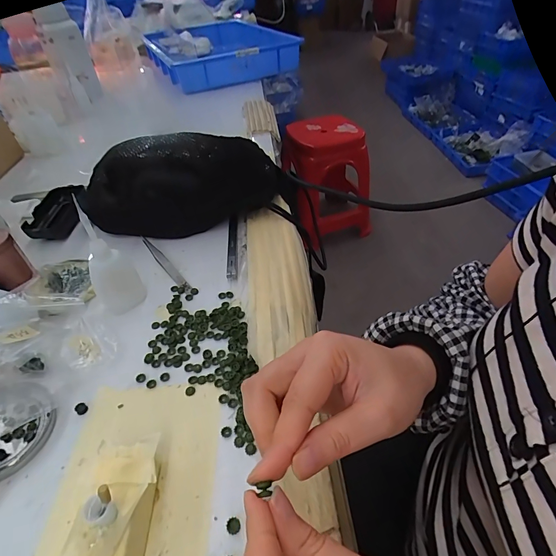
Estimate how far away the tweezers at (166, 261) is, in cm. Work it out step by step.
Opposite edges: (142, 237), (189, 291)
Real size across the line of sight: about 8.6 cm
Size in the image = sqrt((189 - 142)^2 + (291 - 237)^2) = 72 px
Focal length: about 350 px
Distance = focal length * real size / size in the image = 350 * 8.6 / 72 = 41.8 cm
